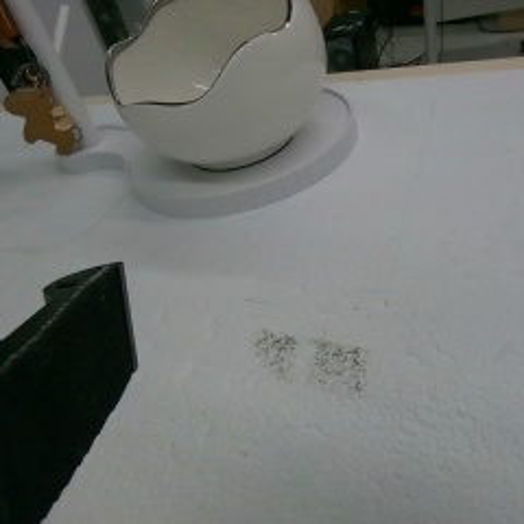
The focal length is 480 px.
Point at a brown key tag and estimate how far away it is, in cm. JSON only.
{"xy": [49, 125], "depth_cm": 36.8}
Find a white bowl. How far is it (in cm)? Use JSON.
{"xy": [230, 79], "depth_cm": 24.3}
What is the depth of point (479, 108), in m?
0.330
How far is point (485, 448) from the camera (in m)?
0.151
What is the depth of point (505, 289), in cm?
20.0
